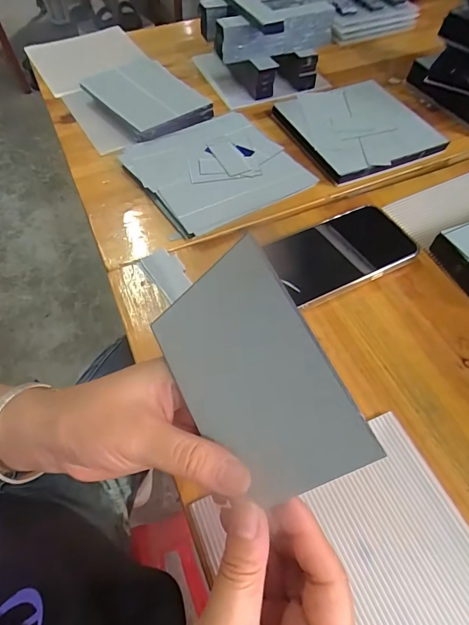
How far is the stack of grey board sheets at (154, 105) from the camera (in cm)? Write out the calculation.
Edges: (81, 83), (212, 115)
True span ≈ 17.6 cm
Span in pixels = sqrt((212 - 81)^2 + (115 - 83)^2) = 135 px
Focal length ≈ 380 px
Depth = focal length * true span / span in pixels = 380 * 17.6 / 135 = 49.5 cm
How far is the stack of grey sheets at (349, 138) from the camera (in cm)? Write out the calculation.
Edges: (272, 107), (447, 144)
True span ≈ 21.9 cm
Span in pixels = sqrt((447 - 272)^2 + (144 - 107)^2) = 179 px
Depth = focal length * true span / span in pixels = 380 * 21.9 / 179 = 46.5 cm
